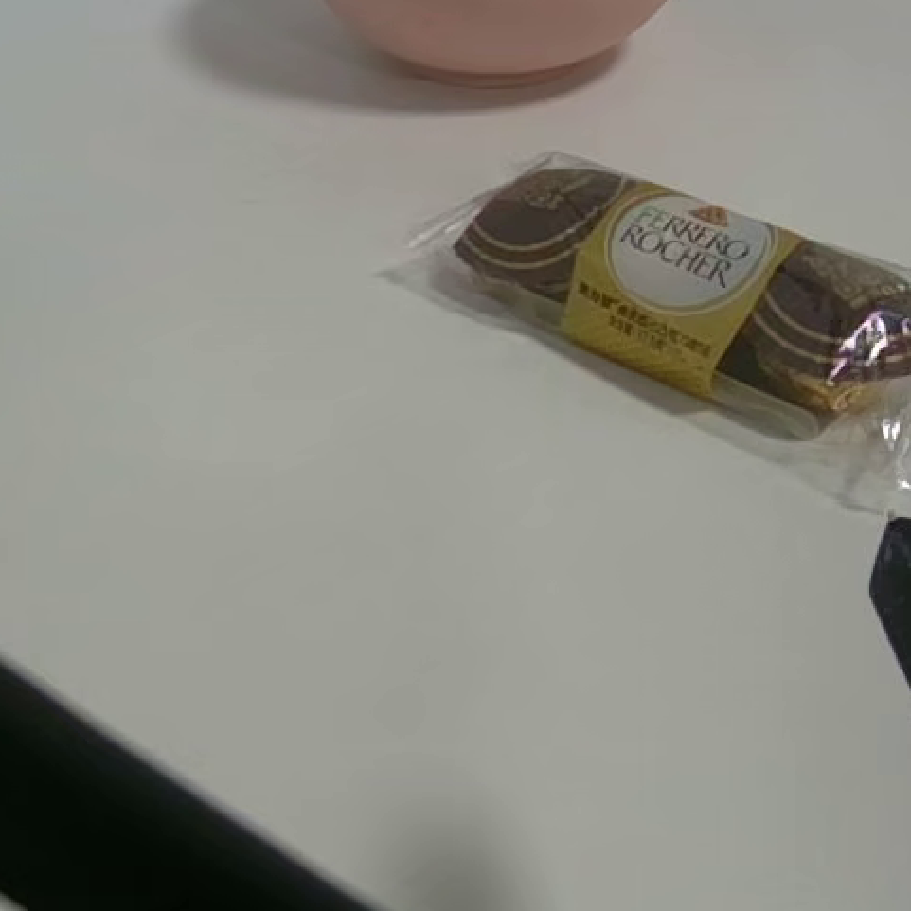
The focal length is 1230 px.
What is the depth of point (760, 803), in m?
0.202
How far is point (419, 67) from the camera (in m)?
0.413
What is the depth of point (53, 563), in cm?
25.0
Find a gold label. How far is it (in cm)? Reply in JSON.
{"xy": [680, 258], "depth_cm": 26.9}
